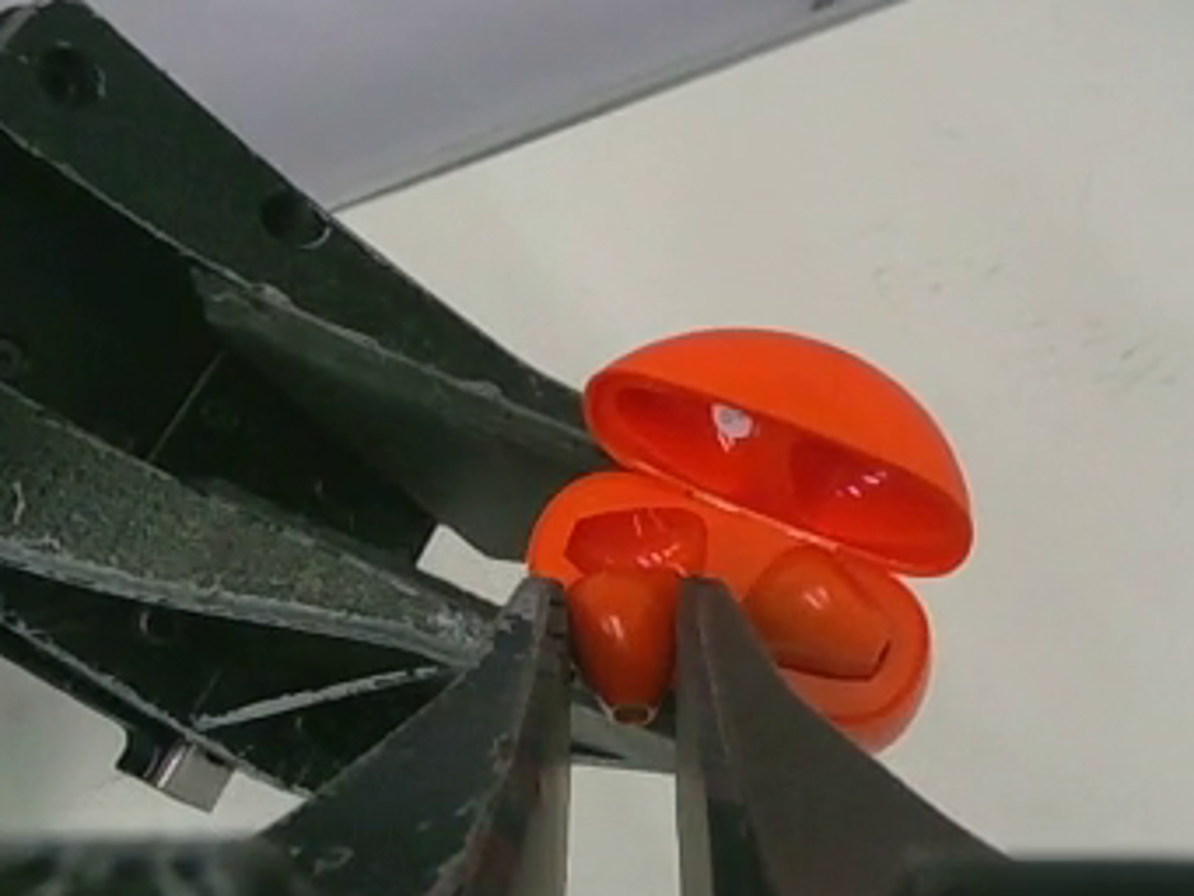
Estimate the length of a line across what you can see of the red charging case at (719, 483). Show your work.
Real size ≈ 4.2 cm
Edges: (590, 422), (916, 577)
Apparent size = sqrt((916 - 590)^2 + (577 - 422)^2) = 361 px
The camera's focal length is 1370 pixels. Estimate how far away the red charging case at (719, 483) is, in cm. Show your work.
Distance from the camera = focal length * real size / apparent size = 1370 * 4.2 / 361 = 15.9 cm
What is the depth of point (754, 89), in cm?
69.8
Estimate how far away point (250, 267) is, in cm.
17.8
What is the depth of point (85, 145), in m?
0.174
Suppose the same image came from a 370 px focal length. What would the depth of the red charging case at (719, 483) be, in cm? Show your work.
Distance from the camera = focal length * real size / apparent size = 370 * 4.2 / 361 = 4.3 cm
